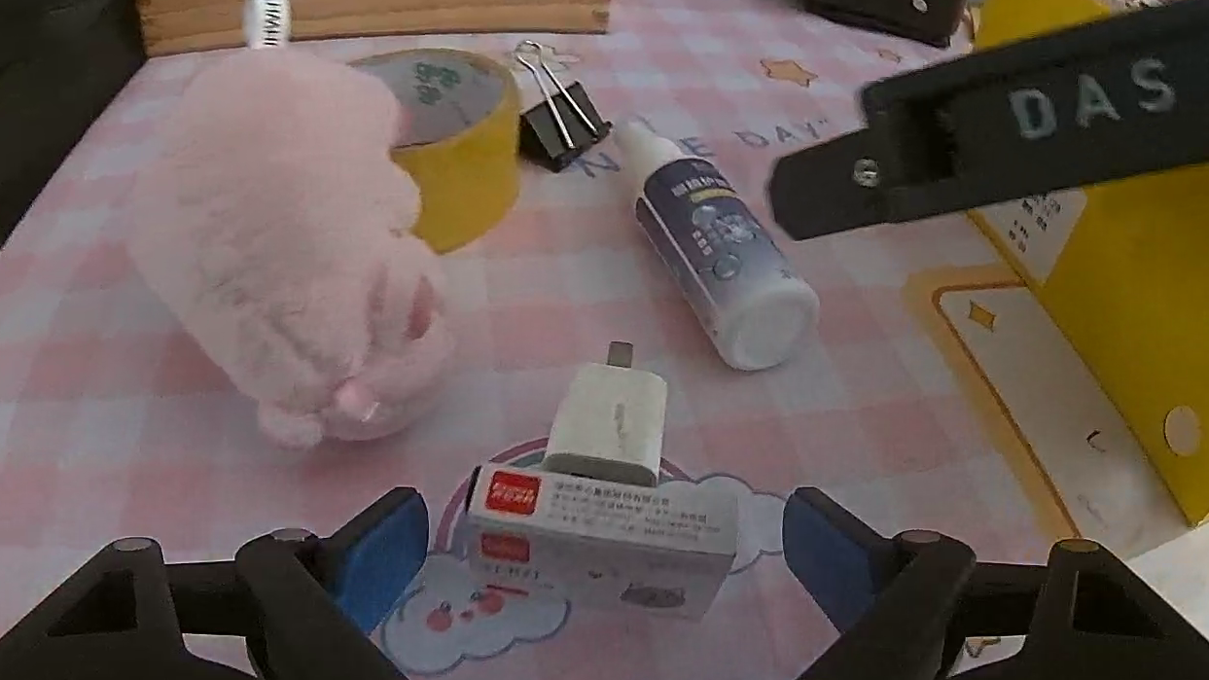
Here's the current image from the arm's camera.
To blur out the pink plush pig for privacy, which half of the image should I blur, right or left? left
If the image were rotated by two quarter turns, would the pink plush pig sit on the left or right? right
